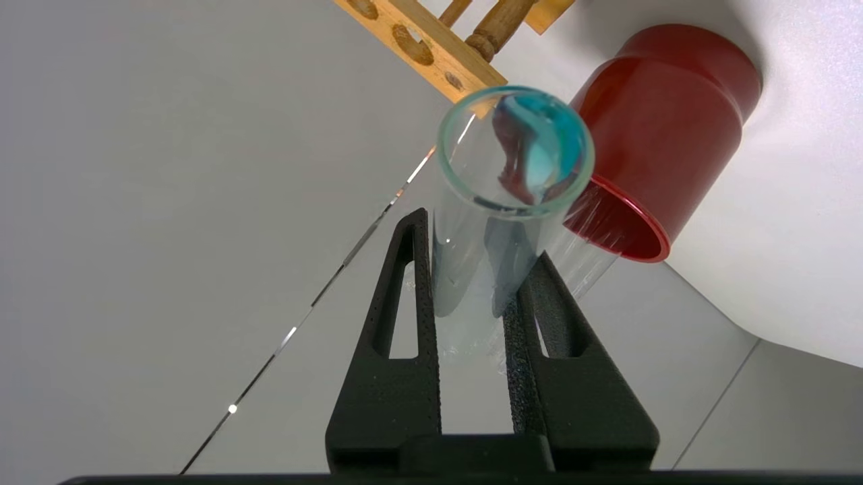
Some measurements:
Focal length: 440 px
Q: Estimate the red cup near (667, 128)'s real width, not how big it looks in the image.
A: about 7.4 cm
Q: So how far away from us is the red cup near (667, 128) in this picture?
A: about 18.3 cm
